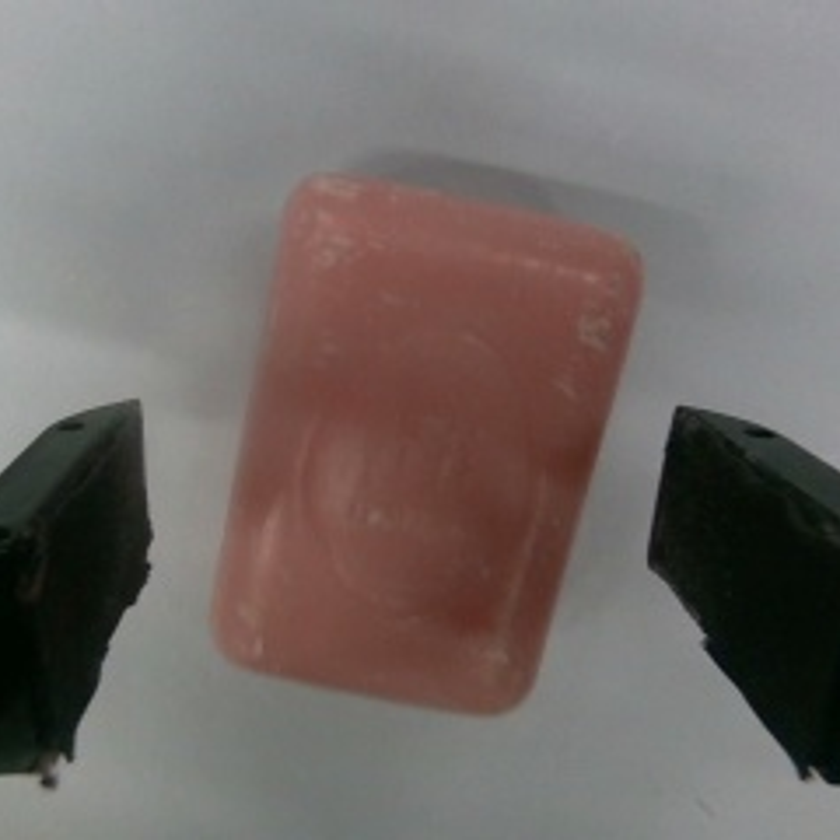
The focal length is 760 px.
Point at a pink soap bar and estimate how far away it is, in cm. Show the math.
Position in the image: (453, 313)
Opposite edges: (370, 691), (473, 204)
Apparent size = √((473 − 370)² + (691 − 204)²) = 498 px
Physical size ≈ 7.3 cm
Depth = focal length × physical size / apparent size = 760 × 7.3 / 498 = 11.1 cm
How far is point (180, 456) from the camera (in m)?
0.139
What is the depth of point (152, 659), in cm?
14.8
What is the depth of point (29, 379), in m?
0.136
